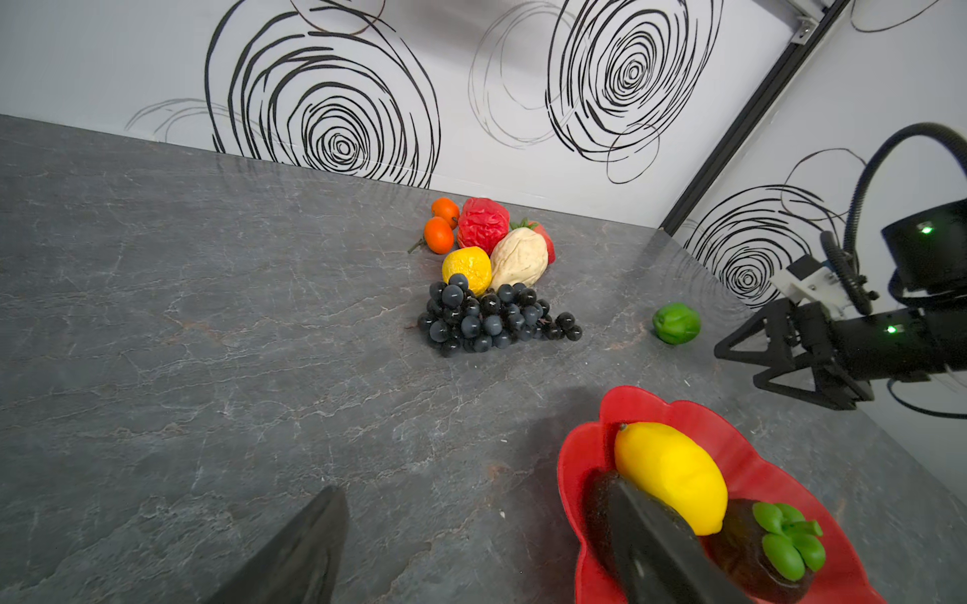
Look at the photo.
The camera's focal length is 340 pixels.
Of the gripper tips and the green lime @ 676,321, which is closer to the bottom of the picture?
The gripper tips.

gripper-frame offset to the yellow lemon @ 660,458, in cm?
Right by 13.0 cm; down by 11.5 cm; forward by 10.9 cm.

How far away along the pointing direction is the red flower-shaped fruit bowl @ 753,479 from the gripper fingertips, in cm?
13.4 cm.

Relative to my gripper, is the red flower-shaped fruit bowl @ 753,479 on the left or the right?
Right.

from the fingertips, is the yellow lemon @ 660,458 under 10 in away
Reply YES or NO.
YES.

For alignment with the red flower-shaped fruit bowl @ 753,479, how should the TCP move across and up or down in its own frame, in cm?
Right by 23.7 cm; down by 17.0 cm.

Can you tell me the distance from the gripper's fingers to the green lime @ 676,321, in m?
0.437 m.

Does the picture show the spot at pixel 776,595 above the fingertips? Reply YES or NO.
NO.

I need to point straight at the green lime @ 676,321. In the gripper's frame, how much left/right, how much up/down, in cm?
Right by 25.9 cm; down by 13.2 cm.

